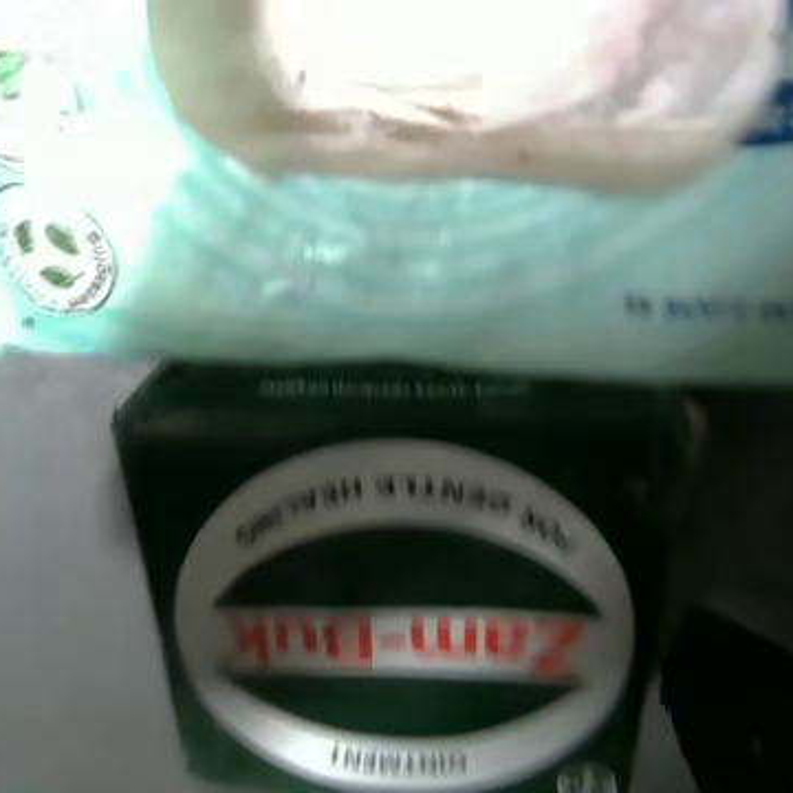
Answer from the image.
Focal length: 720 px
Is the tool tip left of the silver oval label at (406,584)? Format: JSON Answer: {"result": true}
Say the move that gets the fingers lined up with the pale green soft wipes packet at (373,199). Report lengths in inches. Roughly is fine. Format: JSON Positive means right and up. Answer: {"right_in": 0, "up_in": 2}
